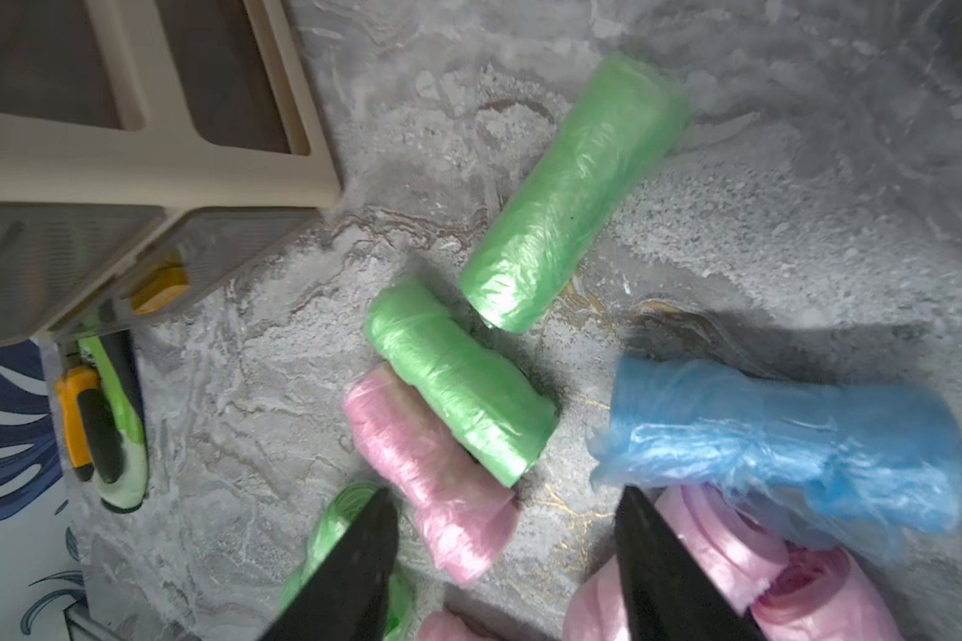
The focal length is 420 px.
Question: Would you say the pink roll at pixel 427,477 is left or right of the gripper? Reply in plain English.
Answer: Horizontally, the pink roll at pixel 427,477 is offset from the gripper to the left.

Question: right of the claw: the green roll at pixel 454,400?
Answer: No.

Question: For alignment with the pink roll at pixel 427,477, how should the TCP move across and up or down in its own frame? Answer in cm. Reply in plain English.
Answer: To center the pink roll at pixel 427,477 on the tool axis, the gripper moves 4.0 centimetres to the left and 8.2 centimetres down.

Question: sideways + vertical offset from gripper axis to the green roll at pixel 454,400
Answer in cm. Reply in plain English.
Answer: The in-plane displacement from the gripper axis to the green roll at pixel 454,400 amounts to 2.6 centimetres to the left and 4.2 centimetres down.

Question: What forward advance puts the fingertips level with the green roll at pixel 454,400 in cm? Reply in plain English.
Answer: Projected onto the approach axis, the distance from the fingertips to the green roll at pixel 454,400 comes to 8.1 centimetres.

